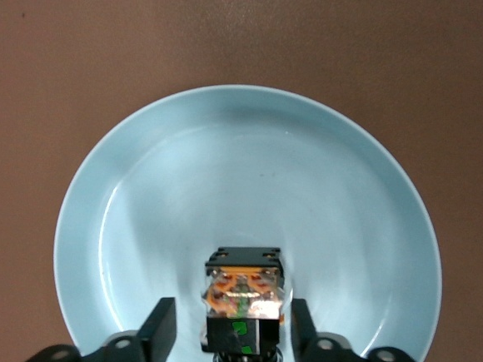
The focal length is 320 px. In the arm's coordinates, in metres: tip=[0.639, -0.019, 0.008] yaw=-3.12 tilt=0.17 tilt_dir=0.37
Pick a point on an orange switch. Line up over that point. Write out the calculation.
Orange switch: pixel (244, 294)
Going straight down, the gripper lands at: (232, 325)
Offset right in the image ≈ 0.011 m
Offset up in the image ≈ 0.026 m
Image right, in the arm's axes = (cos(yaw), sin(yaw)) = (cos(-3.12), sin(-3.12)) = (-1.000, -0.022)
Image up, in the arm's axes = (-sin(yaw), cos(yaw)) = (0.022, -1.000)
Move = offset right × image right + offset up × image up = 0.011 × (-1.000, -0.022) + 0.026 × (0.022, -1.000) = (-0.010, -0.026) m
Goal = tip + move = (0.639, -0.019) + (-0.010, -0.026) = (0.629, -0.045) m
Length of the move = √((-0.010)² + (-0.026)²) = 0.028 m
Lined up to begin with (within 0.02 m)? 0.028 ≥ 0.02, so no
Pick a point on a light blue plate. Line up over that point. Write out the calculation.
Light blue plate: pixel (233, 159)
Going straight down, the gripper lands at: (232, 325)
Offset right in the image ≈ 0.003 m
Offset up in the image ≈ 0.084 m
Image right, in the arm's axes = (cos(yaw), sin(yaw)) = (cos(-3.12), sin(-3.12)) = (-1.000, -0.022)
Image up, in the arm's axes = (-sin(yaw), cos(yaw)) = (0.022, -1.000)
Move = offset right × image right + offset up × image up = 0.003 × (-1.000, -0.022) + 0.084 × (0.022, -1.000) = (-0.001, -0.084) m
Goal = tip + move = (0.639, -0.019) + (-0.001, -0.084) = (0.638, -0.103) m
Length of the move = √((-0.001)² + (-0.084)²) = 0.084 m
Lined up to begin with (within 0.02 m)? 0.084 ≥ 0.02, so no
